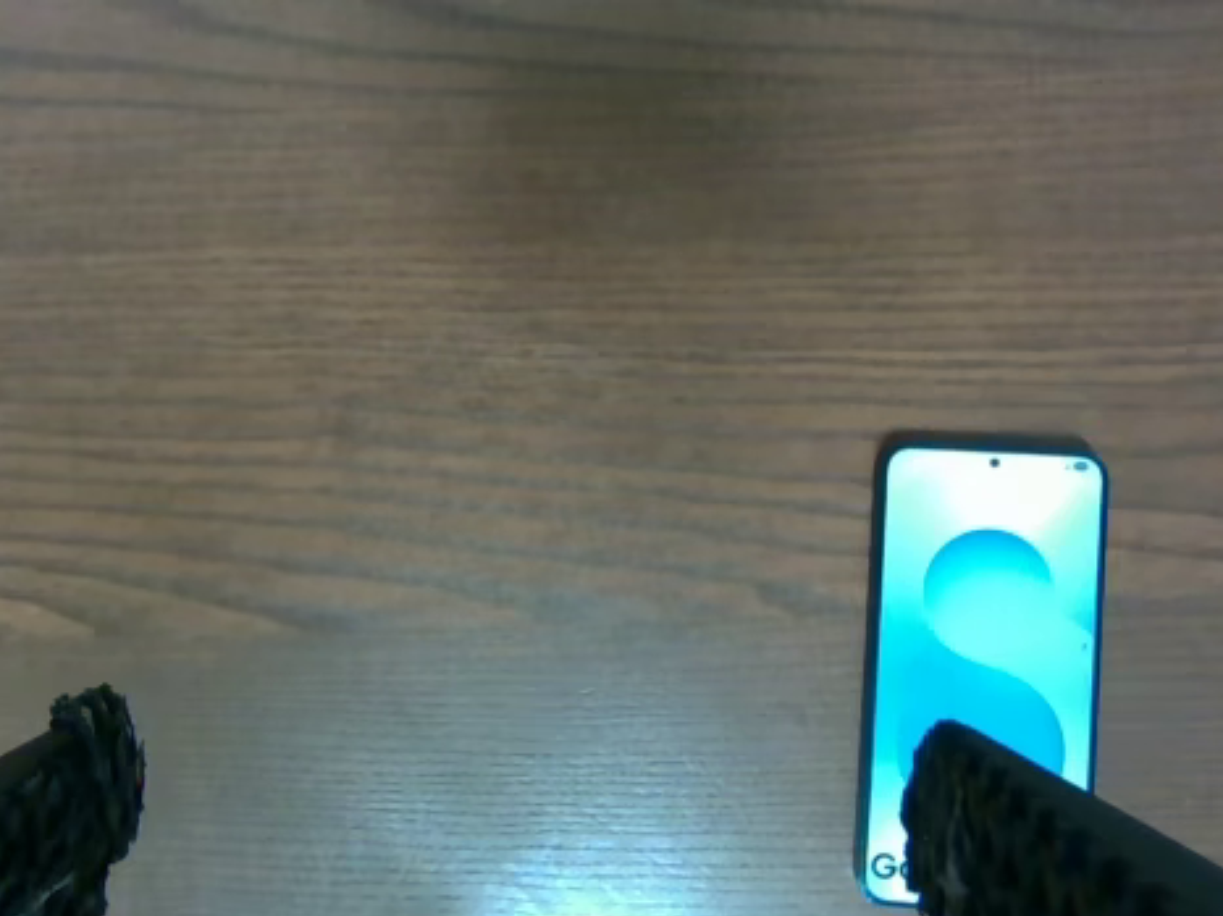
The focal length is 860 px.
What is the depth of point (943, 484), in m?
0.291
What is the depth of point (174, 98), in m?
0.319
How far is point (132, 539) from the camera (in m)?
0.315
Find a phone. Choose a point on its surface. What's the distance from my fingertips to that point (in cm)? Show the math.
Where the fingertips would meet: at (511, 775), depth ≈ 9.5 cm
Phone: at (982, 644), depth ≈ 28.9 cm
Ahead = object depth − fingertip depth = 28.9 − 9.5 = 19.4 cm
Right of the fingertips ≈ 15.9 cm
Down from the fingertips ≈ 2.4 cm
Distance = √(ahead² + right² + down²) = √(19.4² + 15.9² + 2.4²) = 25.2 cm
